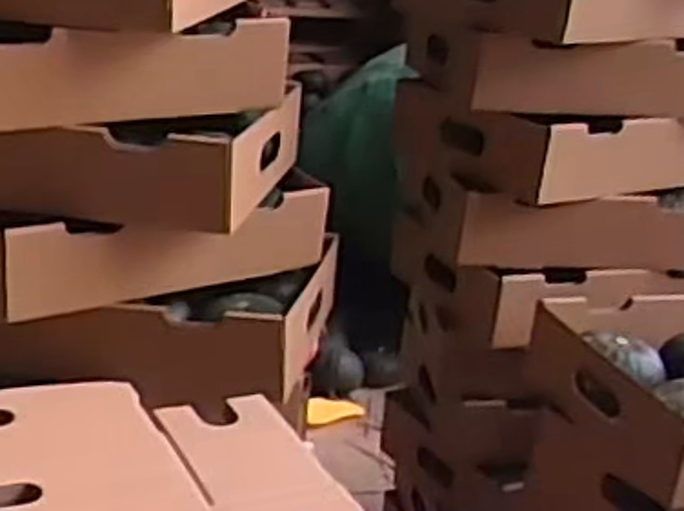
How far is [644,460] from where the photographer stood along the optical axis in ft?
3.152

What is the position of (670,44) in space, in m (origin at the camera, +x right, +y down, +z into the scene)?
(0.352, -0.227, 1.184)

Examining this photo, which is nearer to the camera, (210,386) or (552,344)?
(210,386)

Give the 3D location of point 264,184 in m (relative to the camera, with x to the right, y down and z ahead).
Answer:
(-0.074, -0.067, 1.033)

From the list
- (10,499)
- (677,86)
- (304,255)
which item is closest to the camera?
(10,499)

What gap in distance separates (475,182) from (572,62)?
16.2 centimetres

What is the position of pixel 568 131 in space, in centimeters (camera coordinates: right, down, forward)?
(23.6, -12.9, 114.9)

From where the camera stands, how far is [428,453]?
1.379 meters

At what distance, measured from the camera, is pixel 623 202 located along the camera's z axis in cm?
122.4

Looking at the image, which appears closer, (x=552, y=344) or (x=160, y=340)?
(x=160, y=340)

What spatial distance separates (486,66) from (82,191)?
46.3cm

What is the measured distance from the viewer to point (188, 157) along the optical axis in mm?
921

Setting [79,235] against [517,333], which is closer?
[79,235]

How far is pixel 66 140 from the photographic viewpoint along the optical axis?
0.922m

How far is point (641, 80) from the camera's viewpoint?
118.4cm

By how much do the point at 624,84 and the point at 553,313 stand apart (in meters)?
0.268

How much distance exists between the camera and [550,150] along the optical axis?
1.147 m

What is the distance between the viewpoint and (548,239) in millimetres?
1220

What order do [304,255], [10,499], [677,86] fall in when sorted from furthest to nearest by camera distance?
[677,86] > [304,255] > [10,499]

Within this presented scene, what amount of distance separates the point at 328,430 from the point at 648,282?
74.9cm

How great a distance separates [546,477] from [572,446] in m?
0.077

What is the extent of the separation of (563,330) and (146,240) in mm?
420

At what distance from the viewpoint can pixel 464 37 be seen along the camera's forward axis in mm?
1197
